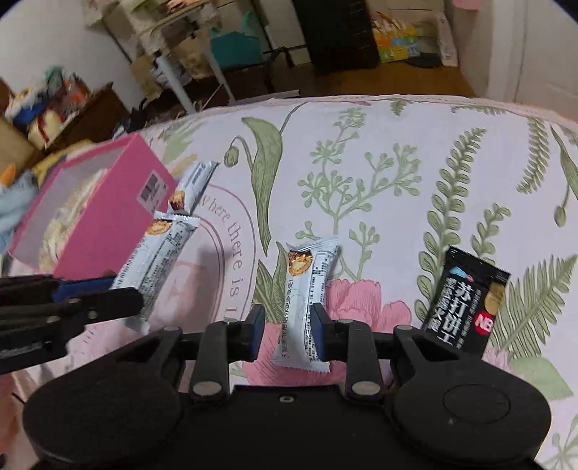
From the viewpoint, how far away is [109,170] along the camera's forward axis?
249mm

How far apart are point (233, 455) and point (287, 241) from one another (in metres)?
0.221

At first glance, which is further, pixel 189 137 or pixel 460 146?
pixel 189 137

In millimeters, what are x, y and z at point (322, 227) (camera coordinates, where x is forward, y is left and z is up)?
(249, -34, 21)

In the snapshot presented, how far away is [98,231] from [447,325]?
33.8 centimetres

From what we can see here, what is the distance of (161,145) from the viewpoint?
1.493 feet

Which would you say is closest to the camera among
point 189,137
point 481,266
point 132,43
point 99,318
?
point 99,318

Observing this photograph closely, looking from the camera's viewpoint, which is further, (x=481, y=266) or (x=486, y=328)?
(x=481, y=266)

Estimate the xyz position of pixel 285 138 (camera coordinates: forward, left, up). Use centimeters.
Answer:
(34.0, 0.0, 14.9)

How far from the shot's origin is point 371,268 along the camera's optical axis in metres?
0.214

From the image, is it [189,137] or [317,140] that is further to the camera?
[189,137]

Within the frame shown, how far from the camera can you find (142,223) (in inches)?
12.06

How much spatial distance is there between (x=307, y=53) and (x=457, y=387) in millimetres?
1778

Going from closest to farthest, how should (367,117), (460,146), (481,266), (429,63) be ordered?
(481,266) < (460,146) < (367,117) < (429,63)

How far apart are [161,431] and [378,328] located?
0.177 m

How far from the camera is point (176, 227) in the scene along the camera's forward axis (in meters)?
0.199

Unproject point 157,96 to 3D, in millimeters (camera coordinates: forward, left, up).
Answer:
(1472, 873, 1047)

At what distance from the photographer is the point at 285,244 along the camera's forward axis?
0.252m

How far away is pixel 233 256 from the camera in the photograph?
0.269m

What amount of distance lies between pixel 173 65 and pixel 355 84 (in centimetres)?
108.5

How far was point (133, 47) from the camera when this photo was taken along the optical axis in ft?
3.982

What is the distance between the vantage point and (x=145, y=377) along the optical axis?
0.056 metres

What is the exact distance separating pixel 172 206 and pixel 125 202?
0.198 feet
